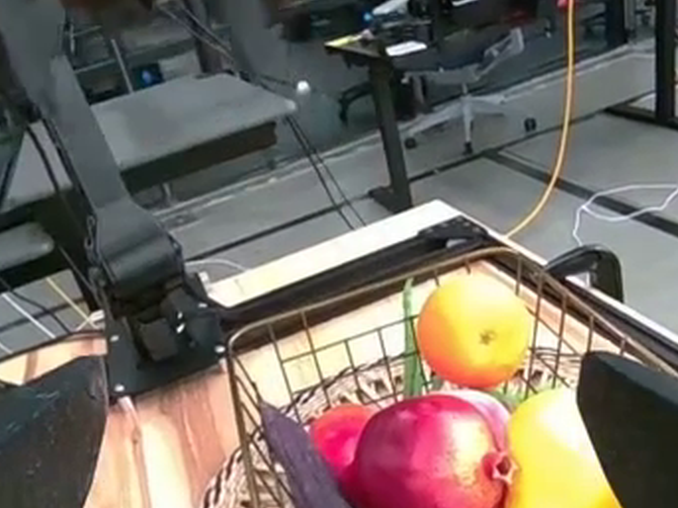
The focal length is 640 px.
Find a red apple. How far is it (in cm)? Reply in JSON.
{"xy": [427, 467], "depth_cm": 32.4}
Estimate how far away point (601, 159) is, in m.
2.816
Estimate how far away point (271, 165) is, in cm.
361.7
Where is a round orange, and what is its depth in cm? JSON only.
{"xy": [473, 329], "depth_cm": 41.6}
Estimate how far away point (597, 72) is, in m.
3.892
